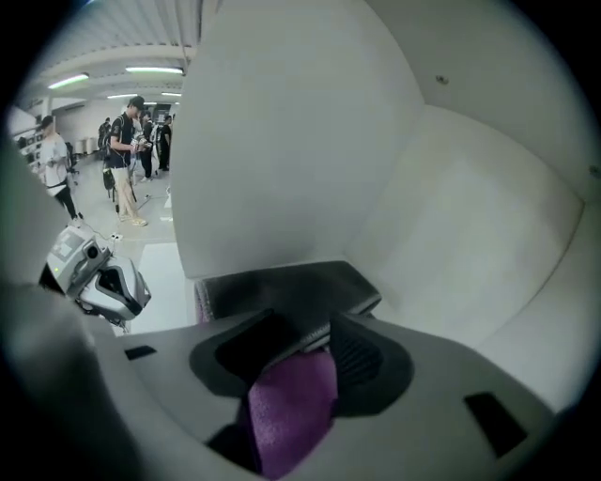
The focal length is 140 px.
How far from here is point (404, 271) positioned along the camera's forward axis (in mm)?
176

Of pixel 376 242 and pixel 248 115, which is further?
pixel 376 242

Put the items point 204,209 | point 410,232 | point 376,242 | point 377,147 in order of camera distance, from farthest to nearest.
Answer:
point 376,242, point 410,232, point 377,147, point 204,209

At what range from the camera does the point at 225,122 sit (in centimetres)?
6.0

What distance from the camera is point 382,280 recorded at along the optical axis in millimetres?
202

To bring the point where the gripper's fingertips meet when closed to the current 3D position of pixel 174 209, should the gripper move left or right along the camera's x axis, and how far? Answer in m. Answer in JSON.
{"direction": "left", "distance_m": 0.077}

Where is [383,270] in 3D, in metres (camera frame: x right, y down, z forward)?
(0.127, 0.045, 0.201)

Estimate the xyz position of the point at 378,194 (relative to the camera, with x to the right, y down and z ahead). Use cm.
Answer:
(11.5, -6.9, 19.1)

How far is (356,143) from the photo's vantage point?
0.372 feet

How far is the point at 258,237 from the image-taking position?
0.128 m

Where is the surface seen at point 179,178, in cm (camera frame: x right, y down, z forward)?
(-7.3, -3.7, 6.5)

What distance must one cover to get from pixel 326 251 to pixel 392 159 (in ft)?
0.529

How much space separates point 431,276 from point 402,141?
0.602ft

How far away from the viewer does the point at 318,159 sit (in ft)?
0.351

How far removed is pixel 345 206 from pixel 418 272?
137 mm

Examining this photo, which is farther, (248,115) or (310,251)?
(310,251)

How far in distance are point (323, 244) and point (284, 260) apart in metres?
0.061

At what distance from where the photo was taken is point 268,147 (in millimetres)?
82

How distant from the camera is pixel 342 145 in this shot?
0.356 feet

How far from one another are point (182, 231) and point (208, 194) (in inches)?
1.37

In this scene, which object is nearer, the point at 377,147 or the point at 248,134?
the point at 248,134

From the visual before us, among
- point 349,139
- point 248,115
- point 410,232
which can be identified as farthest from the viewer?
point 410,232

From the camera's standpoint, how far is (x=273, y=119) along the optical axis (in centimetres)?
7.2

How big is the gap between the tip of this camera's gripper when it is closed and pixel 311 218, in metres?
0.090

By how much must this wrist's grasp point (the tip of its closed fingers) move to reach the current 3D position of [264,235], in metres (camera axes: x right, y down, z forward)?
(-0.028, -0.058, 0.024)

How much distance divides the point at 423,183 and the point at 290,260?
0.206 metres

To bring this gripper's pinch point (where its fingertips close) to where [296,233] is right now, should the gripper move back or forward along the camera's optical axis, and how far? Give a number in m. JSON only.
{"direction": "forward", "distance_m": 0.045}
